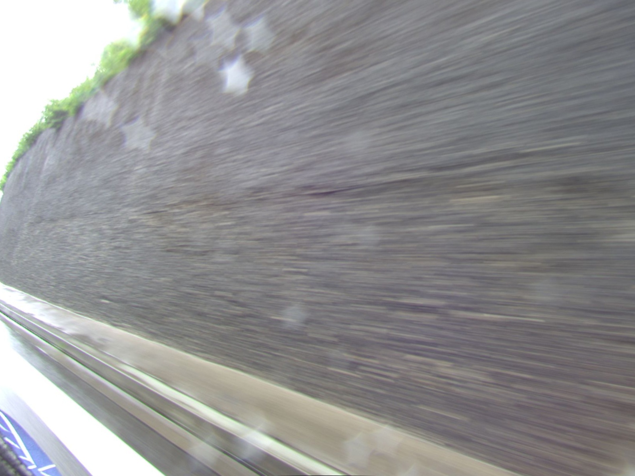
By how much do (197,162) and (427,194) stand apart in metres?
3.88

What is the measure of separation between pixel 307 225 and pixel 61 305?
7.28 metres

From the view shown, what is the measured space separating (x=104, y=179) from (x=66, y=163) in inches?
182

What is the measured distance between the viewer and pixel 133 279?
619 cm

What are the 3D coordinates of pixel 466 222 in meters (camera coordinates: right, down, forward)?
(1.07, -0.11, 2.79)

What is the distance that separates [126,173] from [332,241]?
5.75 m

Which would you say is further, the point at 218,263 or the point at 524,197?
the point at 218,263

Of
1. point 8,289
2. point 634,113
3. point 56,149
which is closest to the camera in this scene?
point 634,113

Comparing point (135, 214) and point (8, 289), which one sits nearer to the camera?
point (135, 214)

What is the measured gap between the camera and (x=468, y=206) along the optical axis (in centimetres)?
277

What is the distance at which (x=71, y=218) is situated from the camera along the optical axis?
996cm

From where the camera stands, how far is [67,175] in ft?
38.3

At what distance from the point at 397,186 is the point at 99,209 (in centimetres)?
737

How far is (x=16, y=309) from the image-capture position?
8.96 m

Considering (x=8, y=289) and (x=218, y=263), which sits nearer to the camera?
(x=218, y=263)

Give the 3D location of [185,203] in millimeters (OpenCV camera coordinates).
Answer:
(-1940, -499, 5892)

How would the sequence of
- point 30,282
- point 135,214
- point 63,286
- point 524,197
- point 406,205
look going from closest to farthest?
point 524,197 < point 406,205 < point 135,214 < point 63,286 < point 30,282

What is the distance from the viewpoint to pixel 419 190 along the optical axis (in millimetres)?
3150

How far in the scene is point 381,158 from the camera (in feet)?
11.4

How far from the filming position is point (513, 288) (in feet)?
8.05

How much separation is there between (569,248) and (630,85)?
1.00 meters

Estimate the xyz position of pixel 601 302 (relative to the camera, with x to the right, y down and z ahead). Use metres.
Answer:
(1.58, 0.35, 2.15)

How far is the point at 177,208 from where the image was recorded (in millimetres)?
6000
